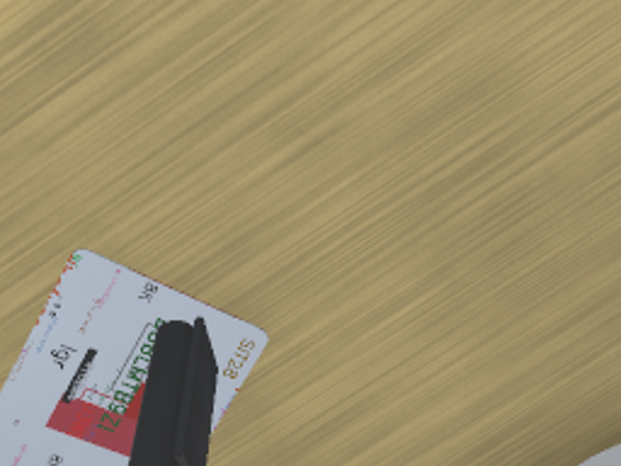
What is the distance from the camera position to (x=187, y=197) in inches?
6.42

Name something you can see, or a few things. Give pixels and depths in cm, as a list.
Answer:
- card (83,401): 17.8 cm

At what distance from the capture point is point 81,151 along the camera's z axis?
0.514ft

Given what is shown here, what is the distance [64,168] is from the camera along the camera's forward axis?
0.158m

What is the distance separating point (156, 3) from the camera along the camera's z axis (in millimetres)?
148

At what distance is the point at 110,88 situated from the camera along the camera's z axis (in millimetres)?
153

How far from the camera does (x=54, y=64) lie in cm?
15.0

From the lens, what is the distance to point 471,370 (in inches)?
7.44
